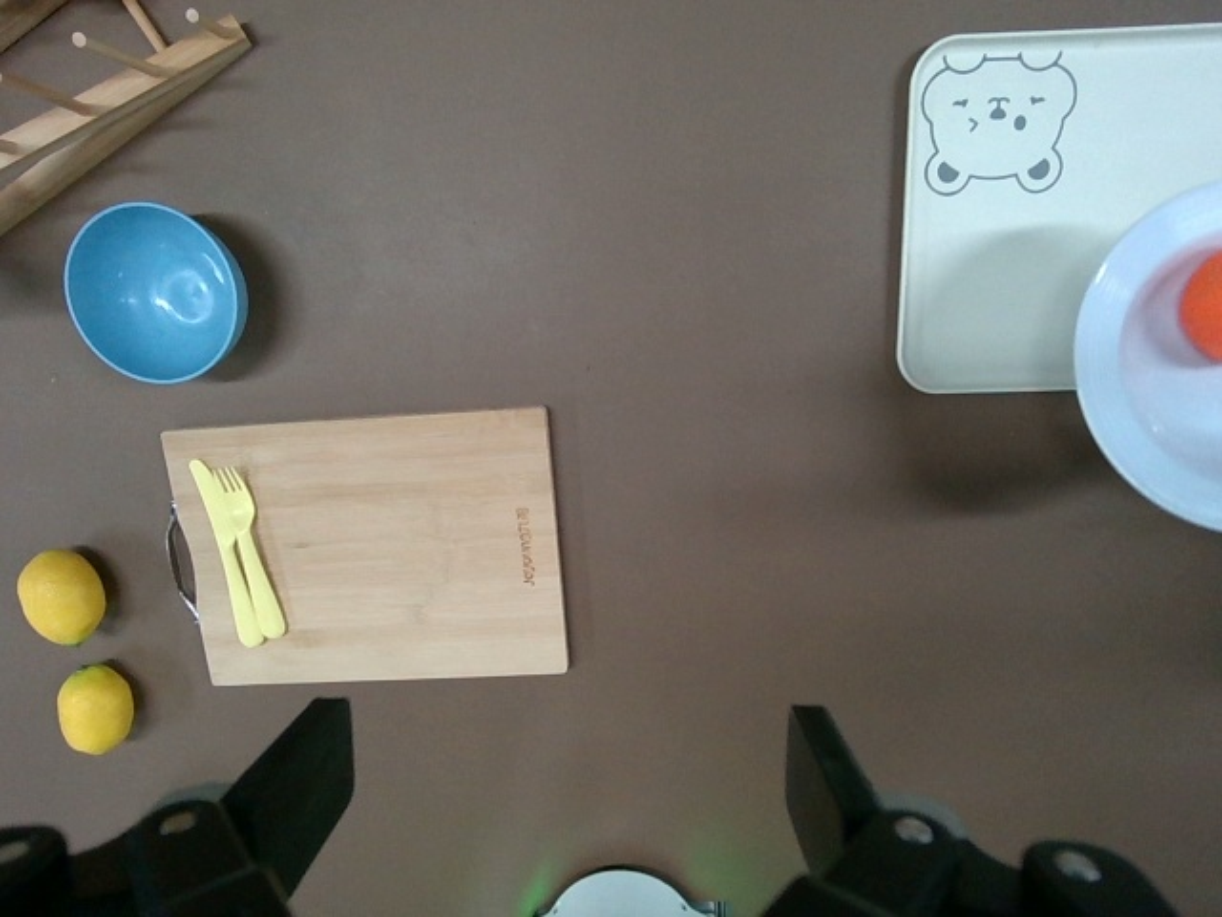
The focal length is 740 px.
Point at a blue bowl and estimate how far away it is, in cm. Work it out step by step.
Location: (155, 287)
Opposite edges: (94, 351), (211, 234)
Span in pixels = sqrt((211 - 94)^2 + (351 - 234)^2) = 165 px
True span ≈ 13.2 cm
Depth = focal length * true span / span in pixels = 740 * 13.2 / 165 = 59.2 cm
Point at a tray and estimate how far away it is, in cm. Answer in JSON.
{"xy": [1045, 134], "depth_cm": 56.4}
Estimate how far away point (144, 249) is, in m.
0.584
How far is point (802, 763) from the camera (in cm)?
13.7
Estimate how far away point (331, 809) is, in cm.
14.2
